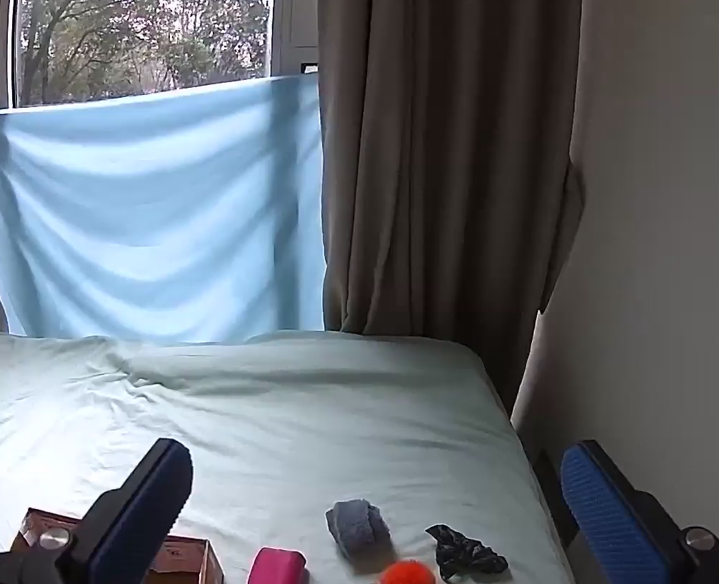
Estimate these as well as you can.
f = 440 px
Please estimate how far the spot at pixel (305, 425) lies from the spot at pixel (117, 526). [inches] 30.1 in
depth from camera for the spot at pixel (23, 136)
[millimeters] 945 mm
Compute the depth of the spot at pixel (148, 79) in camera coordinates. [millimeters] 972 mm
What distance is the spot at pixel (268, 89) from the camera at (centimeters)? 98.7 cm
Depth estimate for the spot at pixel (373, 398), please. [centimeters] 86.4 cm
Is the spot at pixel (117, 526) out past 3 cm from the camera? yes
